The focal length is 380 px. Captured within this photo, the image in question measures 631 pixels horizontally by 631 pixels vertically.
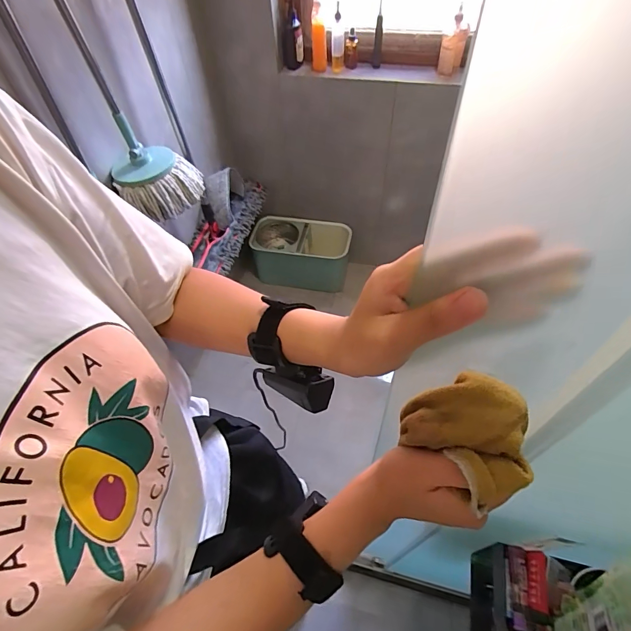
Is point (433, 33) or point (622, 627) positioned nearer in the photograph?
point (622, 627)

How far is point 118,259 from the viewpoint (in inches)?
11.55

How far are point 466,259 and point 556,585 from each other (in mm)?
503

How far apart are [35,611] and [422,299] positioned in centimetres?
25.3

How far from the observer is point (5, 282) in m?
0.200

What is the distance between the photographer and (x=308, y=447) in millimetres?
1432

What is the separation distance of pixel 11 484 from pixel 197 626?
6.65 inches

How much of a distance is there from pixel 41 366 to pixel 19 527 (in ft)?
0.262

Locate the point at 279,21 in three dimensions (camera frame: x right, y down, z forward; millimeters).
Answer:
(-132, -1073, 1380)

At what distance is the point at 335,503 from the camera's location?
301mm

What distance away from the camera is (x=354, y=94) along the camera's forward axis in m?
1.415

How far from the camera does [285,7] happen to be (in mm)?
1341

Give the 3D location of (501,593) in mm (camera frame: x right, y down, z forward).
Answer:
(279, 416, 567)

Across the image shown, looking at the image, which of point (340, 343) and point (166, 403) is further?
point (166, 403)

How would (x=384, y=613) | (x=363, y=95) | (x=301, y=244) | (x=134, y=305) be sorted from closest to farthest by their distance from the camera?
(x=134, y=305)
(x=384, y=613)
(x=363, y=95)
(x=301, y=244)

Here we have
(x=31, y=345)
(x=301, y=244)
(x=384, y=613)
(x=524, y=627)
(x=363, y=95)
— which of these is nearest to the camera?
(x=31, y=345)

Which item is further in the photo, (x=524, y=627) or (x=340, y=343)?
(x=524, y=627)

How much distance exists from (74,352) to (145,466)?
108 millimetres

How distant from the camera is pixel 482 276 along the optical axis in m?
0.192

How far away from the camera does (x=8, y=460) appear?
0.185 metres

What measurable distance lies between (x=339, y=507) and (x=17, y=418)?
0.223 m

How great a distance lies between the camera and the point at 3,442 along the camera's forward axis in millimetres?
185

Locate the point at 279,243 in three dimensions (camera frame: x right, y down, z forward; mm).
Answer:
(-184, -368, 1924)
